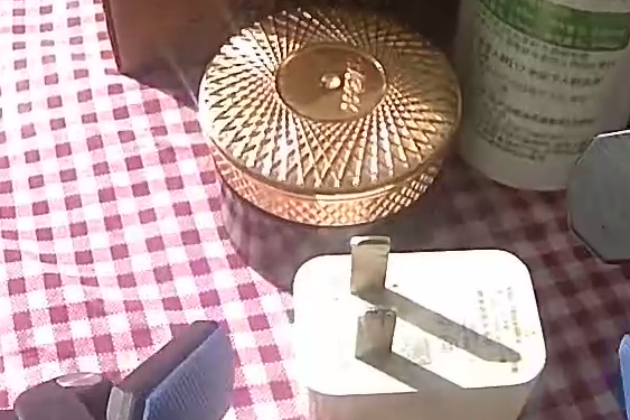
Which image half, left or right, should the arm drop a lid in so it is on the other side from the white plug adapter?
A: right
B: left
B
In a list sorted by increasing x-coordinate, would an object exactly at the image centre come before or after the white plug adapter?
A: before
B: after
A
